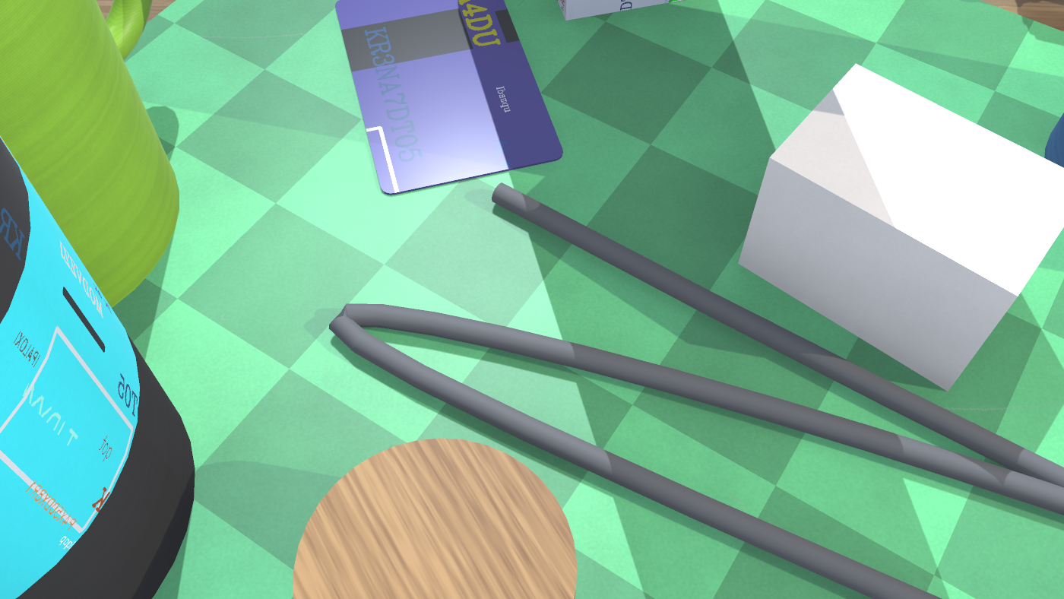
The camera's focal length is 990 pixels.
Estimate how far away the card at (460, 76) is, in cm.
30.9
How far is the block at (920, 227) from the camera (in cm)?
21.6
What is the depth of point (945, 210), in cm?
22.3
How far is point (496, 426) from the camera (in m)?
0.24
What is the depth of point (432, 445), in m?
0.20
